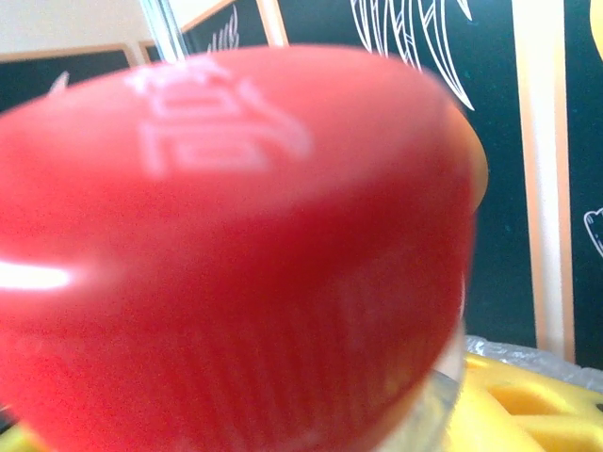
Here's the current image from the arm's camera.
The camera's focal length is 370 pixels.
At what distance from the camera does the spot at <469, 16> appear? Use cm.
Maybe 40.6 cm.

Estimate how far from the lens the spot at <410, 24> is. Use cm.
It's about 44.8 cm away.

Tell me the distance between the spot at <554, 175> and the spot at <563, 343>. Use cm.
Approximately 23.4 cm.

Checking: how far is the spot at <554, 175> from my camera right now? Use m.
0.418 m, roughly.

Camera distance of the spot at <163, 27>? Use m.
That's 0.704 m.

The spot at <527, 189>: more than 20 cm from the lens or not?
yes

